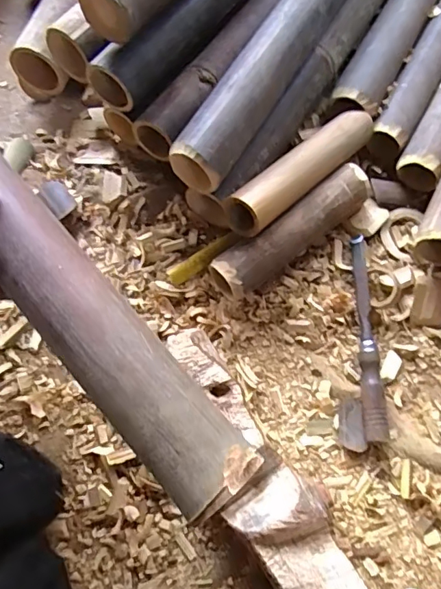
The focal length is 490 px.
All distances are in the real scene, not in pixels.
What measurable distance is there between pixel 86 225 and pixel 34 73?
0.213 meters

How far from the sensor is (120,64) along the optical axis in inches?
20.20

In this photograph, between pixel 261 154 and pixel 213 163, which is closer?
pixel 213 163

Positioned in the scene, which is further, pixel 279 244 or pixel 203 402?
pixel 279 244

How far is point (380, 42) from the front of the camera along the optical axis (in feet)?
2.133

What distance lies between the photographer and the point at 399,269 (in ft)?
1.922

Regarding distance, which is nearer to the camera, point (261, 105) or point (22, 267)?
point (22, 267)

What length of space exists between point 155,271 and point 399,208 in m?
0.322

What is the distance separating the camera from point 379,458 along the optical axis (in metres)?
0.531

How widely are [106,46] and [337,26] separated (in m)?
0.315

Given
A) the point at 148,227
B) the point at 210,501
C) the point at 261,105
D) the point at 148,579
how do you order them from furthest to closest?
the point at 148,227 > the point at 261,105 > the point at 148,579 > the point at 210,501

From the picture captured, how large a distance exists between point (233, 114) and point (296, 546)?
16.93 inches

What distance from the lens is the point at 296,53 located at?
0.566 metres

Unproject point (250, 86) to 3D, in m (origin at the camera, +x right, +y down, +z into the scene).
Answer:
(0.034, -0.225, 0.524)

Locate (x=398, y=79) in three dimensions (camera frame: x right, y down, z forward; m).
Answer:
(0.243, -0.292, 0.652)

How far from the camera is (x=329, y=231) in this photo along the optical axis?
60.9 centimetres

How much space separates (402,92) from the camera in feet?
2.114

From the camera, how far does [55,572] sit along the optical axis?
0.475m

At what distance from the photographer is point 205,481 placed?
353 mm

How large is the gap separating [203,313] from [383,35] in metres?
0.454

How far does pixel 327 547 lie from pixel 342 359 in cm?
19.3

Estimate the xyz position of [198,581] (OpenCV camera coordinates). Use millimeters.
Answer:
(-21, 275, 486)

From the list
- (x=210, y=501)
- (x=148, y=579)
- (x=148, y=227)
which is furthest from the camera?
(x=148, y=227)
